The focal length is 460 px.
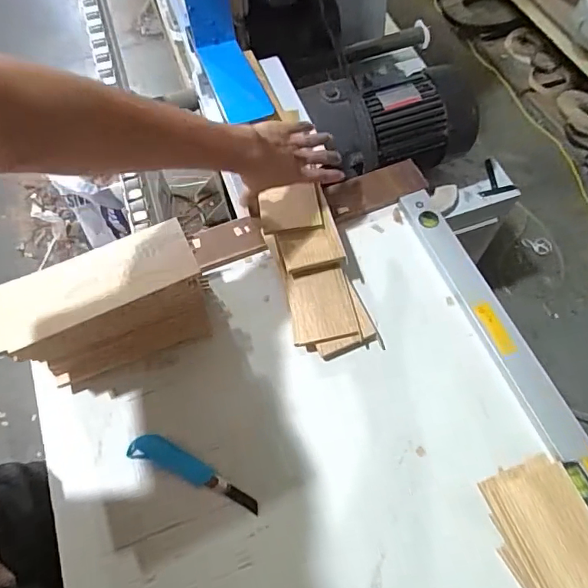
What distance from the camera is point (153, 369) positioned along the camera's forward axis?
2.298 feet

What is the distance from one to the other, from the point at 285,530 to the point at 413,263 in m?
0.44

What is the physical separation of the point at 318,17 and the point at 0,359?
4.854ft

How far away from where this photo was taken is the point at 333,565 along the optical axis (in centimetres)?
57.6

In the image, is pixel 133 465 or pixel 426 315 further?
pixel 426 315

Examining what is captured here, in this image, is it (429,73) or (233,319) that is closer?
(233,319)

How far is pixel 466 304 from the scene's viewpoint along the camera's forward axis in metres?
0.70

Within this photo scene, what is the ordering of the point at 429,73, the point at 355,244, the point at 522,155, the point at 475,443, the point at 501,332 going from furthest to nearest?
the point at 522,155 → the point at 429,73 → the point at 355,244 → the point at 501,332 → the point at 475,443

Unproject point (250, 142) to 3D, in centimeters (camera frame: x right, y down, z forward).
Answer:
(-5.0, -17.7, 53.6)

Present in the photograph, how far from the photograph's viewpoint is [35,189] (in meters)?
1.84

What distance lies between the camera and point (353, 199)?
0.81 m

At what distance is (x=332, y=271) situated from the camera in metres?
0.71

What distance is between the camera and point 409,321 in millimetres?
718

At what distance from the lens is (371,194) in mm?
810

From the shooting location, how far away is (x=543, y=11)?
6.240 ft

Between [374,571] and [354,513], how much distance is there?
0.224 ft

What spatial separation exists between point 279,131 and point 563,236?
5.631 ft

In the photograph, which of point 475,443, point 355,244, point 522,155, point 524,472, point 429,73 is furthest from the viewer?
point 522,155

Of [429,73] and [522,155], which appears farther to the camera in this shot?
[522,155]

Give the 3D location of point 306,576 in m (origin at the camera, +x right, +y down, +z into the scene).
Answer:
(0.016, 0.354, 0.573)

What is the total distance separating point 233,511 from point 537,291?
4.752ft

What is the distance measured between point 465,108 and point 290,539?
0.87m

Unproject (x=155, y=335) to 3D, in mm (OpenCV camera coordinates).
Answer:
(-203, 61, 671)
